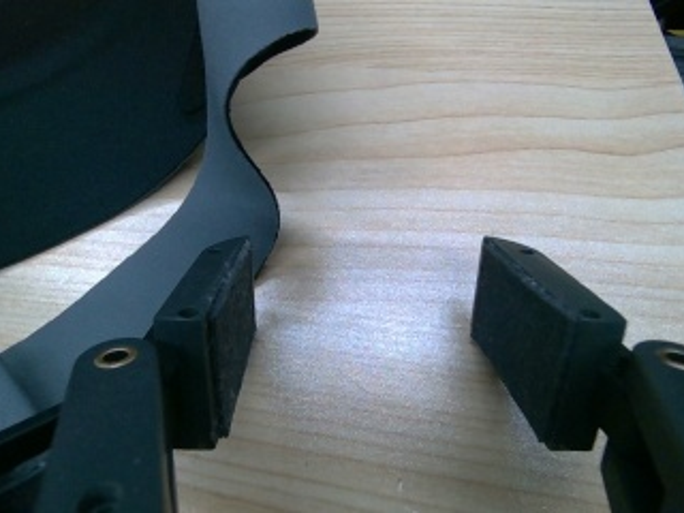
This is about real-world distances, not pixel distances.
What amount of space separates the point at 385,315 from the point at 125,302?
6.5 centimetres

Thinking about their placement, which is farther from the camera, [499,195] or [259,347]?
[499,195]

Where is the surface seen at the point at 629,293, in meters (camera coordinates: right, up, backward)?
(0.071, -0.009, -0.117)

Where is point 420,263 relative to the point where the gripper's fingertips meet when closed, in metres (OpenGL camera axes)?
(0.015, 0.004, -0.009)

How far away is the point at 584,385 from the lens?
0.07m

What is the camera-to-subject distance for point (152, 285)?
0.12 meters

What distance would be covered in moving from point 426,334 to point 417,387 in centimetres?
1.3

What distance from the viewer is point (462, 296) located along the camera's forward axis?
0.12m

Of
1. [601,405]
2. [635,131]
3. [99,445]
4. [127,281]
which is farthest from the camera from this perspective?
[635,131]

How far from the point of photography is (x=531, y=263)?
8.4 cm

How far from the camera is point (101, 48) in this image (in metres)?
0.16

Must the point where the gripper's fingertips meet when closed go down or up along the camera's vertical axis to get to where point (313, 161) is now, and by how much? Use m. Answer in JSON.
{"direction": "up", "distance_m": 0.035}

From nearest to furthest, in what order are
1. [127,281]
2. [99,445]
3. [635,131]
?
[99,445] → [127,281] → [635,131]

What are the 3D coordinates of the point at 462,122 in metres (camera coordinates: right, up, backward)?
(0.037, 0.042, -0.145)

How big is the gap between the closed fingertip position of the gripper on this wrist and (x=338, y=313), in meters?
0.01

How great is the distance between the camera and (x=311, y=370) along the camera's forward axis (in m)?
0.11

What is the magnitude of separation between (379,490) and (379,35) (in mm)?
145

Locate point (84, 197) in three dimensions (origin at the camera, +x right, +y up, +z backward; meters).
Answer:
(-0.074, 0.017, -0.131)

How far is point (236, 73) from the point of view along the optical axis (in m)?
0.08

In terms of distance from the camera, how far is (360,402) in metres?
0.10

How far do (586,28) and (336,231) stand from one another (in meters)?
0.12

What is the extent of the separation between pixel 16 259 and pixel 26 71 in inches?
3.00

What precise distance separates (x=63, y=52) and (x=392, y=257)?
0.454 ft

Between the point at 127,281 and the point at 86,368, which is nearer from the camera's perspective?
the point at 86,368

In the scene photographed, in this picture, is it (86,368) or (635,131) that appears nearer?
(86,368)

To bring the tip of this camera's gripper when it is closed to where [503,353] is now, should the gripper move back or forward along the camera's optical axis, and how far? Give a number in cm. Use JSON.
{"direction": "back", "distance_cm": 2.7}

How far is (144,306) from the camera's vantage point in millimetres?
112
